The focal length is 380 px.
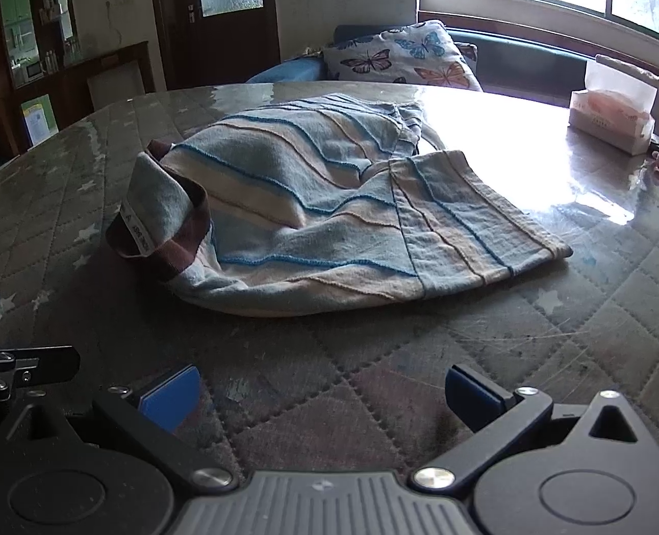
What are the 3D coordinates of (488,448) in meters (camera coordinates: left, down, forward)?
(-0.031, 0.035, 0.063)

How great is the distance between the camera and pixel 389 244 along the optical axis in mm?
220

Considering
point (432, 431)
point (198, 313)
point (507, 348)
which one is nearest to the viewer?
point (432, 431)

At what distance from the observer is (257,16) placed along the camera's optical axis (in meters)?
1.908

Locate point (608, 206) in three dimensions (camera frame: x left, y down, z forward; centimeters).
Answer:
(-25.2, -5.7, 27.3)

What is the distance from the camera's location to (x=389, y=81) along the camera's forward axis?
1397 millimetres

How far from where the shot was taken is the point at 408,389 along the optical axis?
15.5cm

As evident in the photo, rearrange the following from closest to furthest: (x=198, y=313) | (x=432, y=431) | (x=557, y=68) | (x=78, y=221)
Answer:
(x=432, y=431), (x=198, y=313), (x=78, y=221), (x=557, y=68)

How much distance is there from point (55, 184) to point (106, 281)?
0.265 meters

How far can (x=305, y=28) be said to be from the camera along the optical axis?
5.816 feet

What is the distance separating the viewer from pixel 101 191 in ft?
1.094

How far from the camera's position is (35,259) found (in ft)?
0.810

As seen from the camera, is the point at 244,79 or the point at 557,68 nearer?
the point at 557,68

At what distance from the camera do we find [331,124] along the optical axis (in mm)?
311

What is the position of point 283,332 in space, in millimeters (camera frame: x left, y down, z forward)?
(23, 32, 184)

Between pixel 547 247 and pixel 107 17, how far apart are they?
2951 millimetres

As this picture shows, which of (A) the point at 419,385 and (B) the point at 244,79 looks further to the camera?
(B) the point at 244,79

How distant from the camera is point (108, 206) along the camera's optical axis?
0.304 m

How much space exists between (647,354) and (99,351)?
0.990ft

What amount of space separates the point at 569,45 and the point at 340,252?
7.816 feet

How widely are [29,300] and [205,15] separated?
260.7cm

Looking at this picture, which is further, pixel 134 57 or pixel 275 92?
pixel 134 57

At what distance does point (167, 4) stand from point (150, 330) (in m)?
2.609
